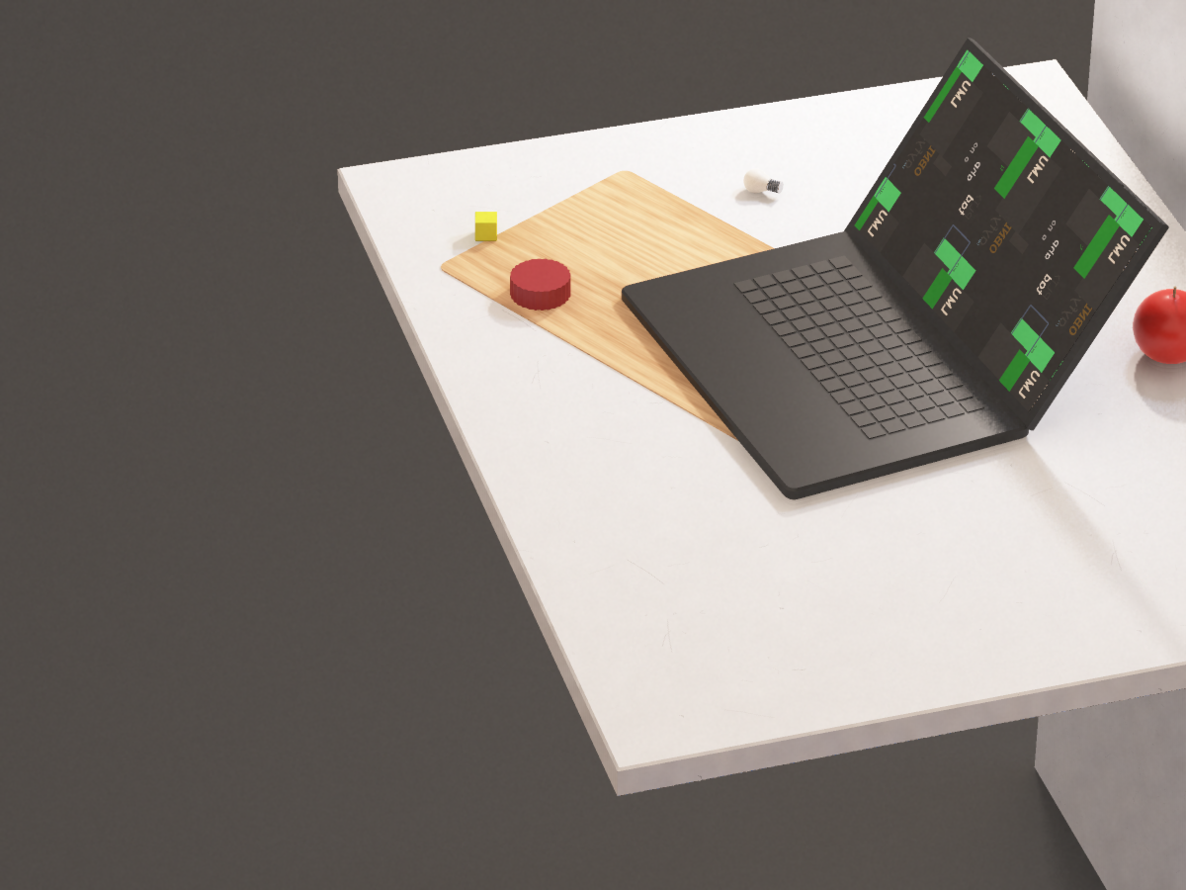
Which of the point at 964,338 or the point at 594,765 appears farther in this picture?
the point at 594,765

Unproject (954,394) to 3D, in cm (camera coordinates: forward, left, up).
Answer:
(368.3, -31.1, 4.4)

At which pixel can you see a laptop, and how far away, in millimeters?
[915, 297], 3799 millimeters

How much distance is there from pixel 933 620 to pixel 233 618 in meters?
1.647

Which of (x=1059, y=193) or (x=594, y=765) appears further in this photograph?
(x=594, y=765)

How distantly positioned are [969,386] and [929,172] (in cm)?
23.6

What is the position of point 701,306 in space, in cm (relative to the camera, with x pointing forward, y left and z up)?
(379.6, -9.6, 12.3)

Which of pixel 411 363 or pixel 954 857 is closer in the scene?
pixel 954 857

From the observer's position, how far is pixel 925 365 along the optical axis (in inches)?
146.39

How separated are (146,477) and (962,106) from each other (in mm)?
1643

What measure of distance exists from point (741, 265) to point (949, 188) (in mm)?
200

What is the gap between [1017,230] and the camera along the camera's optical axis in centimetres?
371.9

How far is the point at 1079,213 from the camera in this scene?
12.021ft

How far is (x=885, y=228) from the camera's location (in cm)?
385.5

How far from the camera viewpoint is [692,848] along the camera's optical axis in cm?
461.2

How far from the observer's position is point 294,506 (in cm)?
512.0

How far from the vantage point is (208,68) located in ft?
19.557

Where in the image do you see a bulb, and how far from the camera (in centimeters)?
(761, 182), 396.0 centimeters

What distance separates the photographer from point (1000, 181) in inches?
147.72
